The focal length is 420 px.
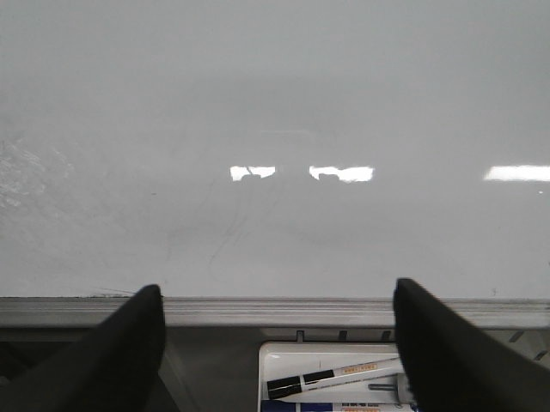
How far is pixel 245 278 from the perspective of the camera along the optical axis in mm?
276

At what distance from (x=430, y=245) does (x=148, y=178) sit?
0.604ft

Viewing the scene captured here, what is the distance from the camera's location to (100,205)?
0.891ft

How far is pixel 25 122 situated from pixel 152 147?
0.081 m

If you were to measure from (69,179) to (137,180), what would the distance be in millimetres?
43

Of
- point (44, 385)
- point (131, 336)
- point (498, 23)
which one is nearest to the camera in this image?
point (44, 385)

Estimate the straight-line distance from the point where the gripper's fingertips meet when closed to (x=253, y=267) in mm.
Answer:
159

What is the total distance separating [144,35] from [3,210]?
0.478 ft

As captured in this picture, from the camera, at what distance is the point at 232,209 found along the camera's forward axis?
269mm

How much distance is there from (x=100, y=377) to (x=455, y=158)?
0.238m

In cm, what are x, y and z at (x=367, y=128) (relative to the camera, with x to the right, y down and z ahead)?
(5.4, -4.2, 25.8)

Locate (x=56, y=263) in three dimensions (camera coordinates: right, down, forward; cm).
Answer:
(-14.6, 4.3, 27.8)

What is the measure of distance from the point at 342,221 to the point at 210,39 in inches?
5.41

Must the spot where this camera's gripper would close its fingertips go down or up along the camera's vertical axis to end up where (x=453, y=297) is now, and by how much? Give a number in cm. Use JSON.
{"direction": "down", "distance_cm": 3.3}

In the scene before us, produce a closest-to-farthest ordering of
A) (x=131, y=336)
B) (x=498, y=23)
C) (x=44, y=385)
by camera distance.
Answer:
(x=44, y=385) → (x=131, y=336) → (x=498, y=23)

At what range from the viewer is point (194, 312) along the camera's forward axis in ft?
0.907

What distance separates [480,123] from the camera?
0.837ft

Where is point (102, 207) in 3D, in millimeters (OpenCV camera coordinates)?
(-113, 7, 272)

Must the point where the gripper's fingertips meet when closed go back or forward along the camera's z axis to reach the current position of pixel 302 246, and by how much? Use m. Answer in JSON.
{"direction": "forward", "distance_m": 0.154}

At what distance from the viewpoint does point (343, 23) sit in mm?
248

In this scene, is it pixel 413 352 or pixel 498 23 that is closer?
pixel 413 352

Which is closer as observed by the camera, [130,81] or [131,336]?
[131,336]

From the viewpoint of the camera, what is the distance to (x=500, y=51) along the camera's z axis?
0.814ft

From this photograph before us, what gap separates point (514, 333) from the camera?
279 mm

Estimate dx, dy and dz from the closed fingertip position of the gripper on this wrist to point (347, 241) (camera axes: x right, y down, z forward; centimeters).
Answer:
(4.4, -0.3, 15.2)

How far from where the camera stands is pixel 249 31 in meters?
0.251
